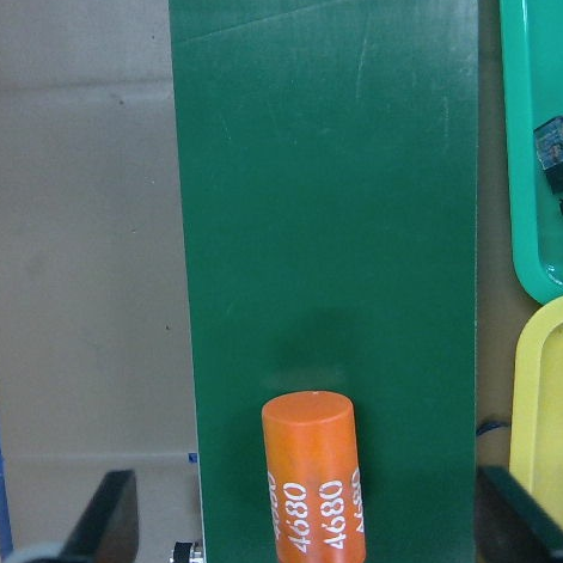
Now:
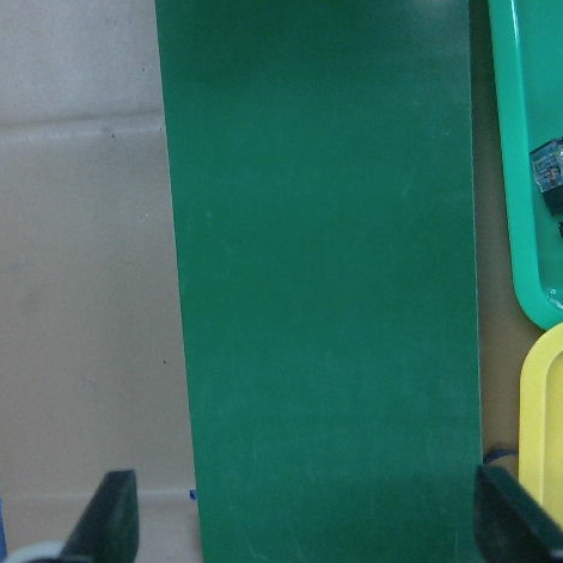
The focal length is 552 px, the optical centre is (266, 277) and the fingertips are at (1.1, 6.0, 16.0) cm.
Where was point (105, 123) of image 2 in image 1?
[114, 89]
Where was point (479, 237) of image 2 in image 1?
[481, 215]
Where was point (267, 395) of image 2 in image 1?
[269, 362]
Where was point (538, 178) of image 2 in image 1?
[541, 156]
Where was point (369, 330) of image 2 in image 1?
[370, 300]
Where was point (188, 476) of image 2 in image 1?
[187, 439]
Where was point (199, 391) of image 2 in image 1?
[202, 353]
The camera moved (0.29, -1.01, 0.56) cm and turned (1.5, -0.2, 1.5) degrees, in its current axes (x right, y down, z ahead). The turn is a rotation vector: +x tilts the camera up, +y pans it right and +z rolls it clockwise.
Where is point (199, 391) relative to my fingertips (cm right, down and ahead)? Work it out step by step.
In image 1: (202, 353)
Lens distortion: small
Corrected for the turn = (202, 353) rotated by (-1.5, 0.2, -1.5) degrees = (206, 369)
Shift in y = 369 - 391 = -22 px
Pixels from centre = 369 - 277 = 92 px
Depth = (focal length * move down - pixels from centre * move ahead) / shift = (552 * (-1.01) - 92 * 0.56) / (-22) = (-557.52 - 51.52) / (-22) = -609.04 / (-22) = 27.7 cm
Right of the camera = (x - centre x) * depth / focal length = (199 - 266) * 27.7 / 552 = -3.4 cm
Down from the camera = (y - centre y) * depth / focal length = (391 - 277) * 27.7 / 552 = 5.7 cm
Offset = (right, down, depth) - fingertips = (-3.4, 5.7, 27.7) - (1.1, 6.0, 16.0) = (-4.5, -0.3, 11.7) cm
Would the fingertips close on that exact spot? no
